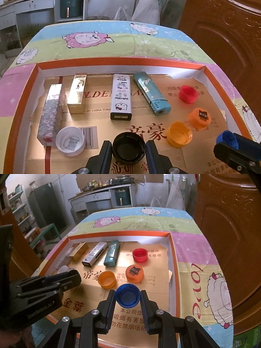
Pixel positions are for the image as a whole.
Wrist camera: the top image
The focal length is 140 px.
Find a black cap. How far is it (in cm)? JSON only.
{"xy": [129, 151], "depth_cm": 13.0}
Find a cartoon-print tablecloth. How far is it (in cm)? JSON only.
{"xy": [107, 40], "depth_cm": 31.2}
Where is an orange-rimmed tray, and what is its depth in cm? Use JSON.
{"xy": [24, 108], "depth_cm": 13.5}
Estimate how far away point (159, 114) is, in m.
0.176
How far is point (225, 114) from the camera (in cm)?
19.5
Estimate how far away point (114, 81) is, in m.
0.195
